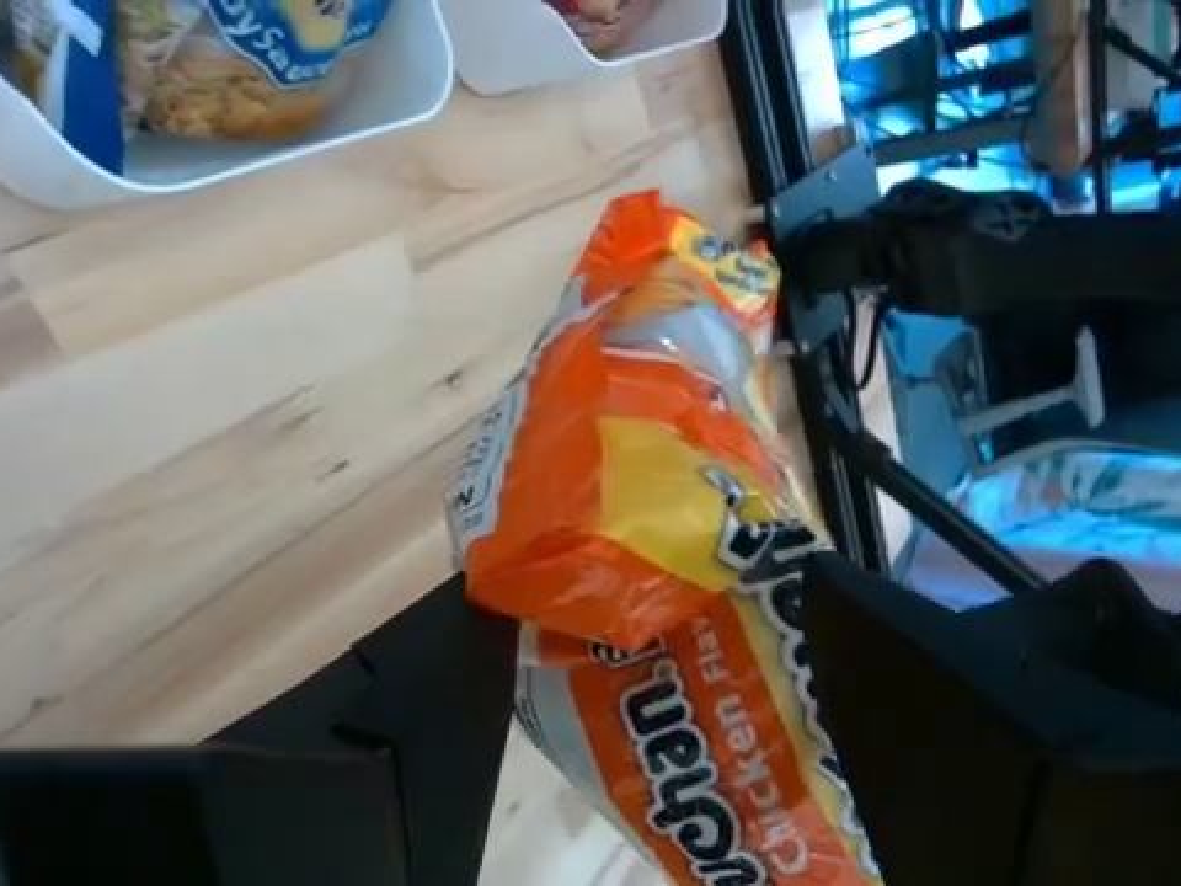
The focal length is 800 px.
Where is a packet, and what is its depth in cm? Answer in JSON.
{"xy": [633, 525], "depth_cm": 9.2}
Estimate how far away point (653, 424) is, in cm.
10.3
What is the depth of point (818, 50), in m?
0.68
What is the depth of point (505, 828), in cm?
42.9
